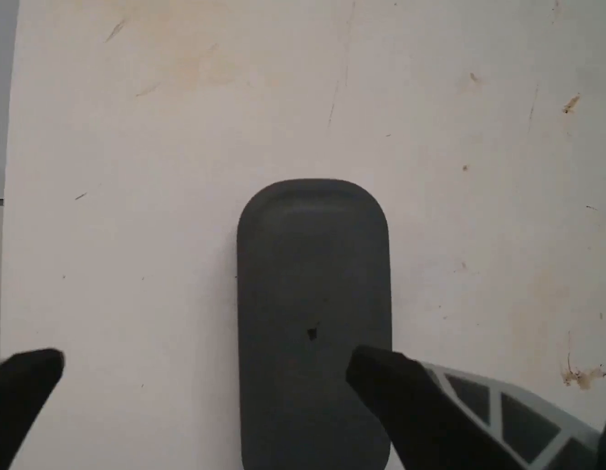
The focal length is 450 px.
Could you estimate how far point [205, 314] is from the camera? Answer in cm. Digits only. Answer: 19.0
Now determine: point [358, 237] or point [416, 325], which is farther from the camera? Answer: point [416, 325]
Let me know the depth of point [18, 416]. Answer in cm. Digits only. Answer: 7.8
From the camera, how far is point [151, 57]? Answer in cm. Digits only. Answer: 18.9
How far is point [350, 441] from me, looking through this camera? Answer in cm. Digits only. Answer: 17.6
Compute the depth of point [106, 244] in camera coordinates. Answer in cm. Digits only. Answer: 18.1
